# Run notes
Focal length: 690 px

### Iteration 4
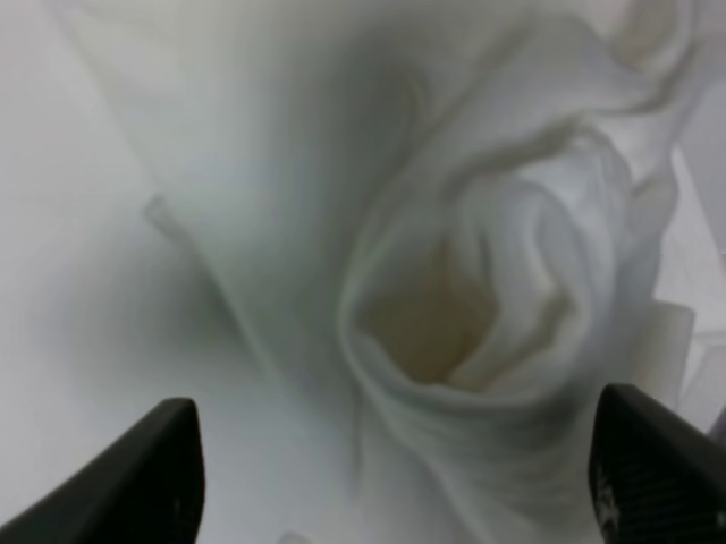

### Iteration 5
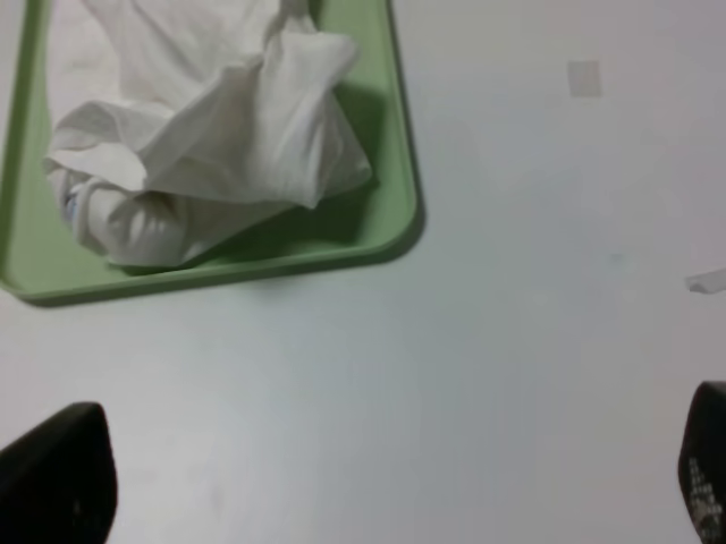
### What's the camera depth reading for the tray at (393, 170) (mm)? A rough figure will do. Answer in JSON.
{"answer_mm": 424}

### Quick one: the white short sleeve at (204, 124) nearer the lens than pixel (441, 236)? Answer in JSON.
{"answer": true}

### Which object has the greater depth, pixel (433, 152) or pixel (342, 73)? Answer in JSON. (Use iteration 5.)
{"answer": "pixel (433, 152)"}

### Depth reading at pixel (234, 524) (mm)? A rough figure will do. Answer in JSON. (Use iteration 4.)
{"answer_mm": 205}

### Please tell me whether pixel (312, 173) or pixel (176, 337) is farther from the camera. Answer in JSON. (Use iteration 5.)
{"answer": "pixel (176, 337)"}

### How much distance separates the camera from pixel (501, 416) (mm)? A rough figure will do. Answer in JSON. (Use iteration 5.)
{"answer_mm": 365}

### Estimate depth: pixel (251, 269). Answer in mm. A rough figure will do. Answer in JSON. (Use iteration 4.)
{"answer_mm": 216}

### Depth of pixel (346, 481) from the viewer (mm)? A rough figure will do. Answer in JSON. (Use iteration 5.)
{"answer_mm": 362}

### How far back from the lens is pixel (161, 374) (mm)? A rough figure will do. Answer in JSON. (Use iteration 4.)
{"answer_mm": 201}

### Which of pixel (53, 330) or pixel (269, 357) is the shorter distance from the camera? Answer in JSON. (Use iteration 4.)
{"answer": "pixel (53, 330)"}

